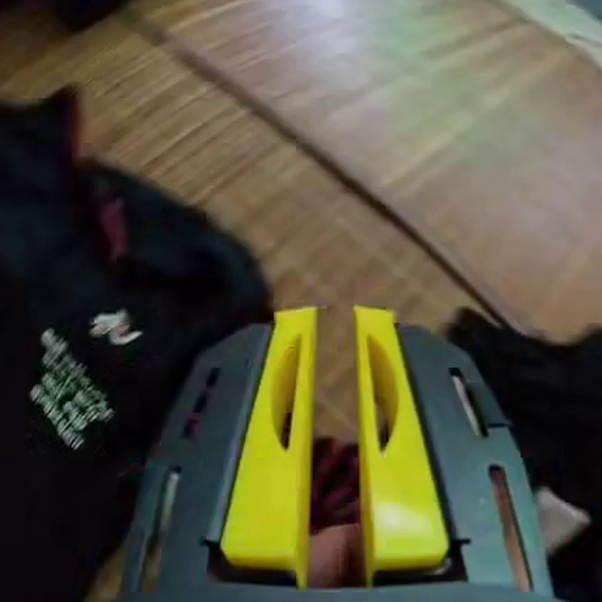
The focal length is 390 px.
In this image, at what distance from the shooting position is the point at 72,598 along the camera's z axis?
12.6 cm

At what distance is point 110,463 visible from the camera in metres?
0.151

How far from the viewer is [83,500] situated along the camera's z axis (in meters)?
0.143

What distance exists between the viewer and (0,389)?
15.6 cm

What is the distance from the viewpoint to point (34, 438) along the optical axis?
0.150 metres

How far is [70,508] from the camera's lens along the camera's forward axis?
0.464 ft

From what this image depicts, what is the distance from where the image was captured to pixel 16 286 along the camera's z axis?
0.562 ft
